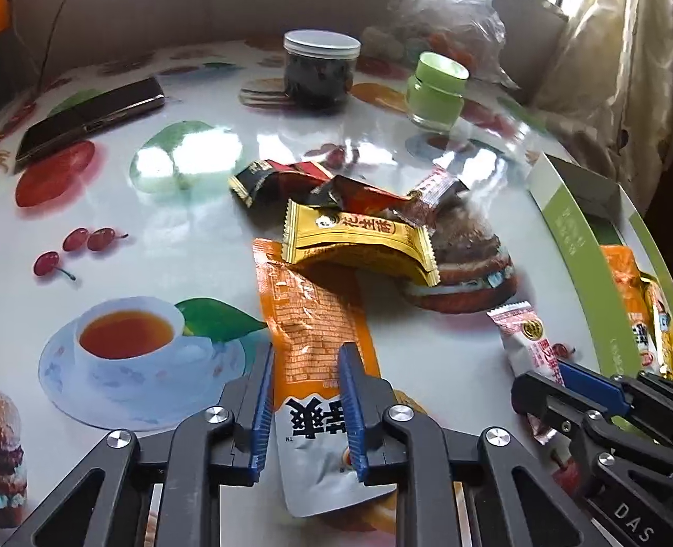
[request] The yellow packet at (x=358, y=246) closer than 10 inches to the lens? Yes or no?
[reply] yes
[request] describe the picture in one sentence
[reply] Two black grippers reach over a table with a fruit-print cover, where wrapped snacks, jars and an open box are laid out.
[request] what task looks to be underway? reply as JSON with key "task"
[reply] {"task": "picking up wrapped snacks from the table, possibly to put them in the open box"}
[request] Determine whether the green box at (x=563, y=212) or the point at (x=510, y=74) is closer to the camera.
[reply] the green box at (x=563, y=212)
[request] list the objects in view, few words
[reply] snack packets, open box, two jars, dark flat object, plastic bag, grippers
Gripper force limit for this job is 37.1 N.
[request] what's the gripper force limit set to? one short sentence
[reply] The gripper force limit is 37.1 N.
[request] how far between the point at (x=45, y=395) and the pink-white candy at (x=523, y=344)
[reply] ~9.2 inches
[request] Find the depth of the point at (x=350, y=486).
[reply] ~3.8 inches
